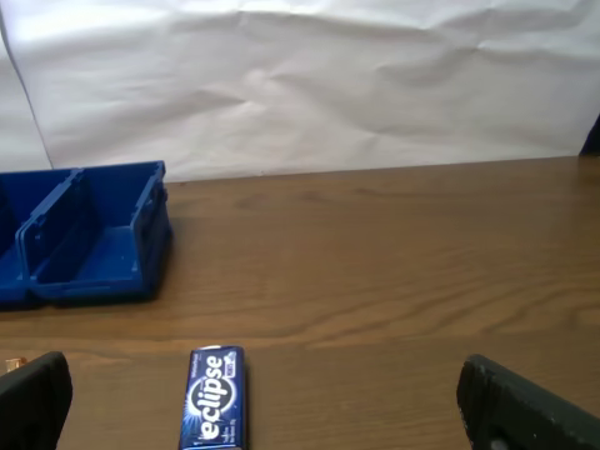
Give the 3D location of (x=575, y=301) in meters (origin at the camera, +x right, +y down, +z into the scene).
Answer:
(0.240, 0.068, 0.376)

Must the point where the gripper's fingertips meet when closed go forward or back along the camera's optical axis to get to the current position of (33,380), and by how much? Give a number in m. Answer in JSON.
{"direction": "back", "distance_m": 0.022}

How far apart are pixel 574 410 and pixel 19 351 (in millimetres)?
380

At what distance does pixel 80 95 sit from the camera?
526 mm

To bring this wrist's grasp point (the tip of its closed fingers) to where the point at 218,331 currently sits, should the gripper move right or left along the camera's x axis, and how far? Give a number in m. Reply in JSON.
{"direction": "left", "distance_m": 0.062}

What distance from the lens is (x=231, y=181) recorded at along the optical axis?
610 mm

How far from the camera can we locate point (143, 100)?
1.769ft

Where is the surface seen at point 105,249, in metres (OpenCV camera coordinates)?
(-0.220, 0.028, 0.446)

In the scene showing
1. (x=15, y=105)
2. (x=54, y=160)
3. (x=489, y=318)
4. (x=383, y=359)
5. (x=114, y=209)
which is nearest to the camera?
(x=383, y=359)

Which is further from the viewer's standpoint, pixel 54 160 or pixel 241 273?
pixel 54 160

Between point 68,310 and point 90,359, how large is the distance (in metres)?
0.073

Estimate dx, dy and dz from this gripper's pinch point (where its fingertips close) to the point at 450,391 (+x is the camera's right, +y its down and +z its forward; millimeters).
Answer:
(112, 85, 194)

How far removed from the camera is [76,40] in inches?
19.33

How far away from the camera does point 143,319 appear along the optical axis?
354mm

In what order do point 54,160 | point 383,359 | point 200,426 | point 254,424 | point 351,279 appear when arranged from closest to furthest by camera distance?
point 200,426 < point 254,424 < point 383,359 < point 351,279 < point 54,160

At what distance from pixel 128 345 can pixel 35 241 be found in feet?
0.411

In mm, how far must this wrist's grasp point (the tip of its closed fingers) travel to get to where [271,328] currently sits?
254

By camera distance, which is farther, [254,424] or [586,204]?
[586,204]

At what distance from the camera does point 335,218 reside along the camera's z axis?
1.679 feet

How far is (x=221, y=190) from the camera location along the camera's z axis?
585 mm

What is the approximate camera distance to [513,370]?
31.0cm

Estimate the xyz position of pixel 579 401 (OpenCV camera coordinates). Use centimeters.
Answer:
(18.7, 11.9, 28.8)

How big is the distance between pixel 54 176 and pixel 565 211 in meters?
0.608

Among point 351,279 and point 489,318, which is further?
point 351,279

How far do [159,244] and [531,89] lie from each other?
56.0cm

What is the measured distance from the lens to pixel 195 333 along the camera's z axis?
1.114 feet

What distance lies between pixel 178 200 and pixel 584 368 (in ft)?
1.543
